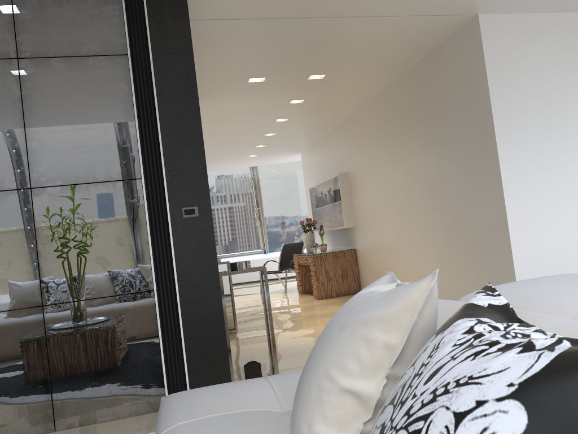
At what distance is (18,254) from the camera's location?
10.7ft

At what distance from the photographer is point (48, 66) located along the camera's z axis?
11.1 ft

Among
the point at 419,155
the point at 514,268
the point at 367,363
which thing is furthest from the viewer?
the point at 419,155

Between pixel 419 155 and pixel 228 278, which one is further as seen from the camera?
pixel 419 155

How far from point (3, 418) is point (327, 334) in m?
2.97

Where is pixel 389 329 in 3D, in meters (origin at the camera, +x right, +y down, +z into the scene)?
(0.20, 0.22, 0.97)

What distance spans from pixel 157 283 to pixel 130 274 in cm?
19

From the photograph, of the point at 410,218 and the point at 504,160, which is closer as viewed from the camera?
the point at 504,160

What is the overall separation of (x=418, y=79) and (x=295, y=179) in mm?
7741

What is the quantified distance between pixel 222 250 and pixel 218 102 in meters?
7.84

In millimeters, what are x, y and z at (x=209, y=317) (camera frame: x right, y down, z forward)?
(-559, 701, 3504)

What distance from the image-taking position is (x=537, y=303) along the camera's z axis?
46.1 inches

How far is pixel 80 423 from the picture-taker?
10.7 ft

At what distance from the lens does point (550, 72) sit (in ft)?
15.7

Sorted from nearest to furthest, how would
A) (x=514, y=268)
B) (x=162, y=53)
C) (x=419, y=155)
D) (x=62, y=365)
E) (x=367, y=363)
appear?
(x=367, y=363) < (x=62, y=365) < (x=162, y=53) < (x=514, y=268) < (x=419, y=155)

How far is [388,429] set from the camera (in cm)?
70

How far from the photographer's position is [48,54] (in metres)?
3.39

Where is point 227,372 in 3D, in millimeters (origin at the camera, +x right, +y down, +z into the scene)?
(-429, 1089, 3507)

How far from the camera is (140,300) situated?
341 cm

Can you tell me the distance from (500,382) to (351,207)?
7852 mm

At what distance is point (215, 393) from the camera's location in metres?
1.95

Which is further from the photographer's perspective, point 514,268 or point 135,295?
point 514,268

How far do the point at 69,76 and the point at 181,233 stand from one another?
4.29 ft
